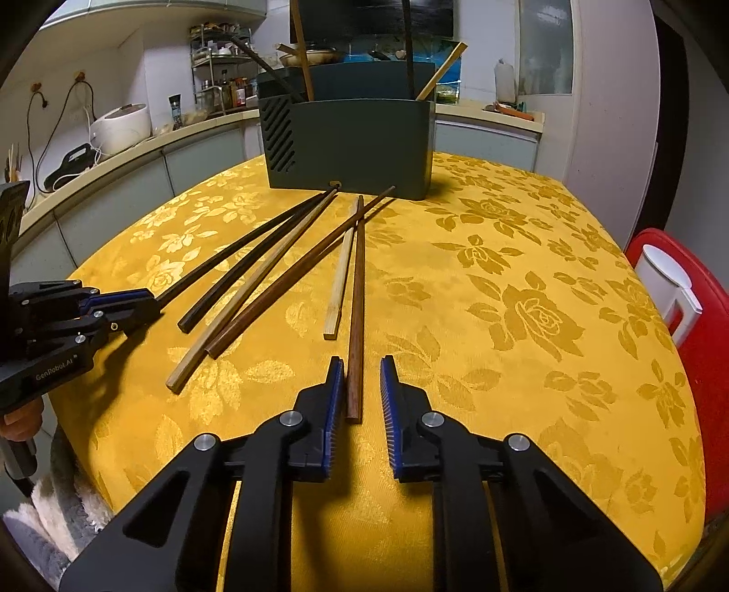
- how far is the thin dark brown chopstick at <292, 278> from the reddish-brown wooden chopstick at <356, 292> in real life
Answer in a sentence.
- A straight line from the reddish-brown wooden chopstick at <356, 292> to the thin dark brown chopstick at <292, 278> would be 4.7cm long.
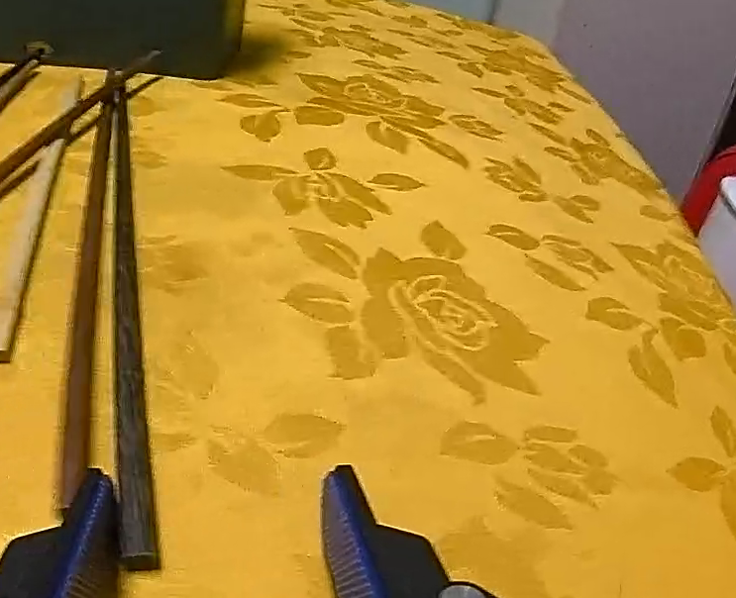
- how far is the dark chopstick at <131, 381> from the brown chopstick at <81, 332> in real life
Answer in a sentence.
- A straight line from the brown chopstick at <81, 332> to the dark chopstick at <131, 381> would be 2.5cm long.
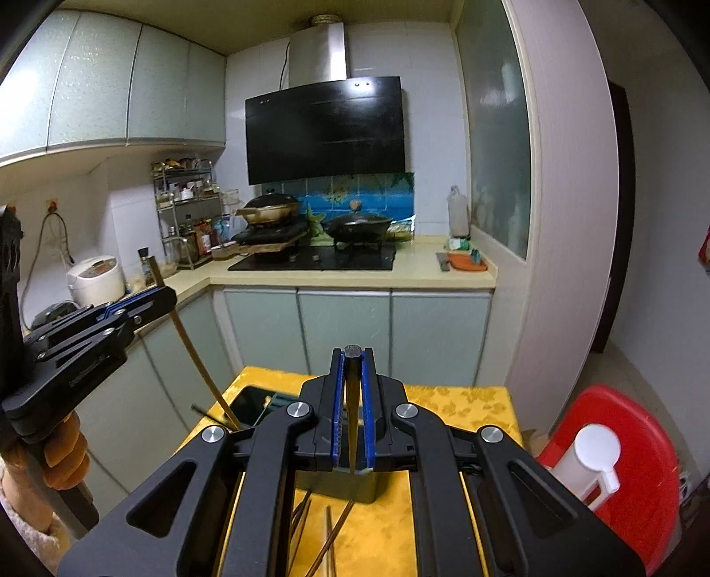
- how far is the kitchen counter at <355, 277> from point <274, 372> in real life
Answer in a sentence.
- A straight line from point <274, 372> to the kitchen counter at <355, 277> would be 47.8cm long.
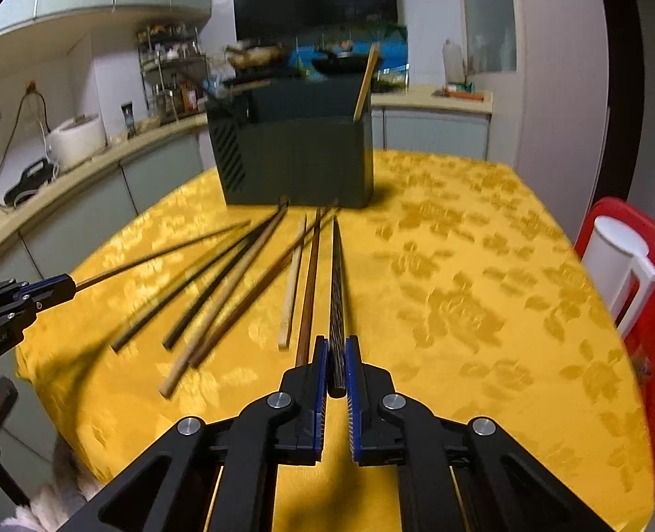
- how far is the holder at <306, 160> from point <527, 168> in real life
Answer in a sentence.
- A straight line from point <527, 168> to the holder at <306, 160> would be 68.5cm long.
